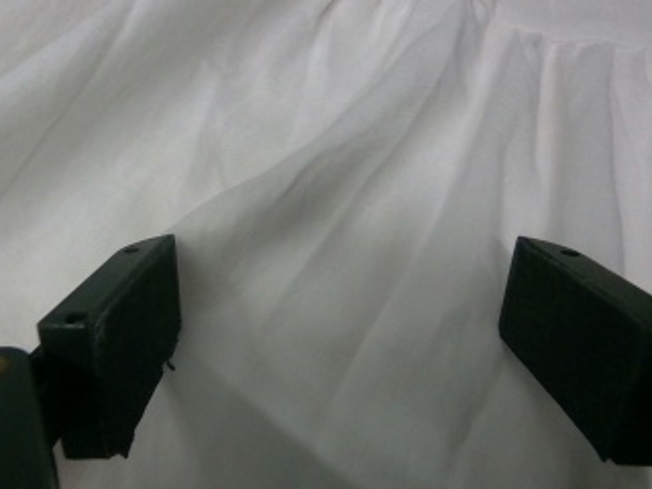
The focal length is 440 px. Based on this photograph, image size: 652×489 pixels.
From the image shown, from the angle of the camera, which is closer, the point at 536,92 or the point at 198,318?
the point at 198,318

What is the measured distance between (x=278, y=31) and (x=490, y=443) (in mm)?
151

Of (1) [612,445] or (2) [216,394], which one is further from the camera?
(2) [216,394]

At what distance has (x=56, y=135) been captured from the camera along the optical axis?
14.1 centimetres

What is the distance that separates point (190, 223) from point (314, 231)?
37 mm

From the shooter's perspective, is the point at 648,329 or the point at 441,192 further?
the point at 441,192

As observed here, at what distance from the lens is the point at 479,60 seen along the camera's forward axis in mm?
166

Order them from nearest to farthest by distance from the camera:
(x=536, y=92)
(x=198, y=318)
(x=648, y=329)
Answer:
(x=648, y=329) < (x=198, y=318) < (x=536, y=92)

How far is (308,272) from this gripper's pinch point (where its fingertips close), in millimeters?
20

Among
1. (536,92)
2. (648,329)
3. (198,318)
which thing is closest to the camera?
(648,329)

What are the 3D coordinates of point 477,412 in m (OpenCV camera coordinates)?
(0.042, 0.046, 0.125)

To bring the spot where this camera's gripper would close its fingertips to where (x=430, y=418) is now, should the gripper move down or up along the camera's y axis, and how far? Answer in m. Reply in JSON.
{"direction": "down", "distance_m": 0.041}

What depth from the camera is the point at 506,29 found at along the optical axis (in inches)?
6.81

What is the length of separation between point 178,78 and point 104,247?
6.6cm

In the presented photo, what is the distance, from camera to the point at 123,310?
2.83 inches

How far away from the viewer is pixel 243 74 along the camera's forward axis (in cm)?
15.6

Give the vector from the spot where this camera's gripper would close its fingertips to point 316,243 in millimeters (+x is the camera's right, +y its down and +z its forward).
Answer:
(-4, -7, 22)

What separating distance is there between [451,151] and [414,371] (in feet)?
0.240

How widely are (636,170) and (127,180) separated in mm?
169

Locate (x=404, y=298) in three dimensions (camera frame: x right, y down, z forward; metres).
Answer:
(0.023, 0.016, 0.132)

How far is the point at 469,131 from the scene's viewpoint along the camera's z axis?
0.154 meters

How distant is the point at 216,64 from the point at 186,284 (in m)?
0.083

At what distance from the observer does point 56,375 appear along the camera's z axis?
62 mm

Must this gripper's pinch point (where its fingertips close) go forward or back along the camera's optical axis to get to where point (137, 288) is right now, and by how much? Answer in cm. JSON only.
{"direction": "back", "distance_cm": 3.4}

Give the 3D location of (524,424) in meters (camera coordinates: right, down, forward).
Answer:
(0.054, 0.049, 0.124)

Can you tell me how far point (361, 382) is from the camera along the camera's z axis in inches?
4.82

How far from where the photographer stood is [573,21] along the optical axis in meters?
0.175
